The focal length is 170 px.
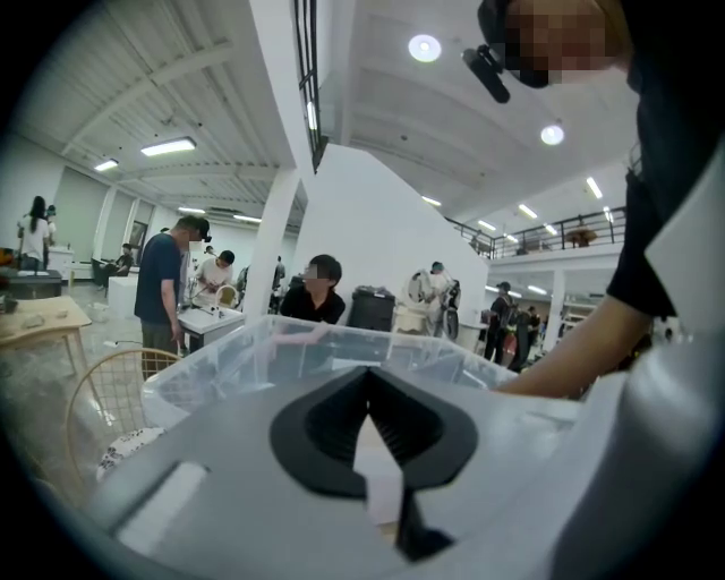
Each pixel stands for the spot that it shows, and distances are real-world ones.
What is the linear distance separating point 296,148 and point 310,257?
1578mm

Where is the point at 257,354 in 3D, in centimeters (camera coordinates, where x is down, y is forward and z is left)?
(18.1, 36.8, 26.7)

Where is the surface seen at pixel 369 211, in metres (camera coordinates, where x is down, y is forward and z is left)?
(-1.271, 2.927, -0.093)

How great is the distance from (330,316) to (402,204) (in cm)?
280.6

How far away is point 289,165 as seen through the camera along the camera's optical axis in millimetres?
1801

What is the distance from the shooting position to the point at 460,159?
4.604 m

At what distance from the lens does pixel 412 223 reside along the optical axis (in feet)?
10.273

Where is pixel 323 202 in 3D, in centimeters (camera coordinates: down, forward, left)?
(-138.6, 275.9, 71.5)

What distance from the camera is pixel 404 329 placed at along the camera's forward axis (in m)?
2.669

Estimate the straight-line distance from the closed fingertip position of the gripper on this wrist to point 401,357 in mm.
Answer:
475

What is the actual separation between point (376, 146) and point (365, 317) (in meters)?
6.090

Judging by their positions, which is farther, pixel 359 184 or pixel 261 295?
pixel 359 184

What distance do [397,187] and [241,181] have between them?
10.045 ft

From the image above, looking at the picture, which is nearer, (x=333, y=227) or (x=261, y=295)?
(x=261, y=295)

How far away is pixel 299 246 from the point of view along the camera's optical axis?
8.719 ft

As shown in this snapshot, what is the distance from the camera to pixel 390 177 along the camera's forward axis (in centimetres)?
304.2

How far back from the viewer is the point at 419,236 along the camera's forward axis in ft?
10.388

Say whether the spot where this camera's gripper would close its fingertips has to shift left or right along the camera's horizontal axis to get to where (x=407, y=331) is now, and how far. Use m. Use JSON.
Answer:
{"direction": "right", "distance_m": 0.688}

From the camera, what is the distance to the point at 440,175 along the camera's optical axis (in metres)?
5.496

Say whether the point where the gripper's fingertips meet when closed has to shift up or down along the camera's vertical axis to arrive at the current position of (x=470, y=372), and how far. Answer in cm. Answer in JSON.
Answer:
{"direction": "down", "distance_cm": 20.0}

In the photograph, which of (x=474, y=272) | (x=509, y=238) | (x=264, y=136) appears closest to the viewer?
(x=264, y=136)

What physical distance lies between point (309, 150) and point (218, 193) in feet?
9.550

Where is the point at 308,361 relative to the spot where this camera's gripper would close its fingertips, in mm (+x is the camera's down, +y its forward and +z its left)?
(189, 364, 177)

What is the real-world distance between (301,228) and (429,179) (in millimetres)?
5630

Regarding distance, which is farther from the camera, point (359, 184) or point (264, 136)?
point (359, 184)

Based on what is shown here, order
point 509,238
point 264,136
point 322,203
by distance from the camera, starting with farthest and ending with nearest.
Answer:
1. point 509,238
2. point 322,203
3. point 264,136

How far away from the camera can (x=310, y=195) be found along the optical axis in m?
2.718
